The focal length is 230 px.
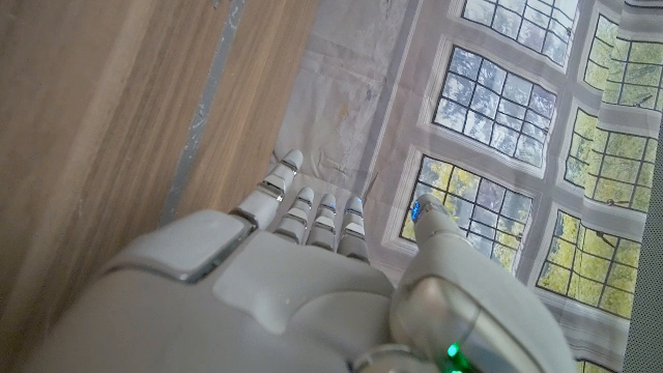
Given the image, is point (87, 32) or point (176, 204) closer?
point (87, 32)

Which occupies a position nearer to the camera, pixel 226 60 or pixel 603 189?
pixel 226 60

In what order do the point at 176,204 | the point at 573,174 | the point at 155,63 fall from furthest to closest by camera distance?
the point at 573,174 → the point at 176,204 → the point at 155,63

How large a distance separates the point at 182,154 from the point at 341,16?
461 mm

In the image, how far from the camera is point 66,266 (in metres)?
0.12

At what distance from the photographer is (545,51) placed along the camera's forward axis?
0.52 meters

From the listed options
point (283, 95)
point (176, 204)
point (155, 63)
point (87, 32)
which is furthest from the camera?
point (283, 95)

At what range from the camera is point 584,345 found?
53.5cm

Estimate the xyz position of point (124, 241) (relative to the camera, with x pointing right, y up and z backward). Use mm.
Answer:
(-138, -29, -151)

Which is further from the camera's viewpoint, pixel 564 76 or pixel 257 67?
pixel 564 76

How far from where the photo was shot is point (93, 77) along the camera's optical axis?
0.349 feet

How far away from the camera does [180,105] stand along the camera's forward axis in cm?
16.7

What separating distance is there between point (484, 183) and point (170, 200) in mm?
533

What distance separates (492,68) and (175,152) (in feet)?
1.97

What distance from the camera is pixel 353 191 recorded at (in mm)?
457

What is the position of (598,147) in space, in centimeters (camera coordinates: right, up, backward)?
(64.1, 10.6, -56.1)

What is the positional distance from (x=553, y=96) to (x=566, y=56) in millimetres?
97

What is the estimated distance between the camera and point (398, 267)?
45.6 cm

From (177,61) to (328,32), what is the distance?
41.6cm

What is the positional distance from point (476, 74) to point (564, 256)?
41.6 centimetres

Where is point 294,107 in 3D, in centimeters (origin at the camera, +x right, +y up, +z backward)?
(-8.3, 16.4, -46.9)

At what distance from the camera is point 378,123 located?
1.539 ft

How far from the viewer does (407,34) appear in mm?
487
